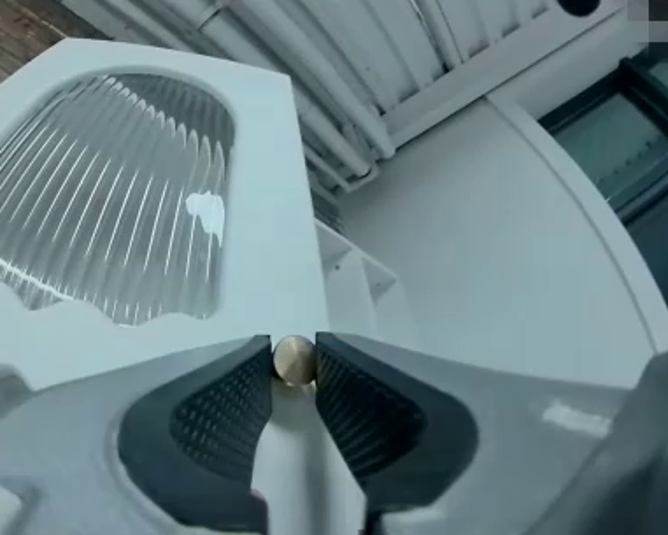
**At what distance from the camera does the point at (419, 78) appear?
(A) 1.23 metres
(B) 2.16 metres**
A

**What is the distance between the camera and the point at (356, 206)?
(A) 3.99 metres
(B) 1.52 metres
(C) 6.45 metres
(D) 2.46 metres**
B

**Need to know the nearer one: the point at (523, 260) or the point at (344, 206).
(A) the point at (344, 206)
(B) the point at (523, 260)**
B

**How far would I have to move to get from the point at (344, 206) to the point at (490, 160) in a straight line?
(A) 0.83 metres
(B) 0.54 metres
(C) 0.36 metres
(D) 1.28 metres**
A

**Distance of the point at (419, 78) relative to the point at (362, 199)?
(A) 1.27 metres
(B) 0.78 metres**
B

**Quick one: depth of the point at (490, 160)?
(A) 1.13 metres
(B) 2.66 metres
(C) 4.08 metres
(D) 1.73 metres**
A

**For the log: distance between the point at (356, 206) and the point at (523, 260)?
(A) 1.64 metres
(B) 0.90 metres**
B

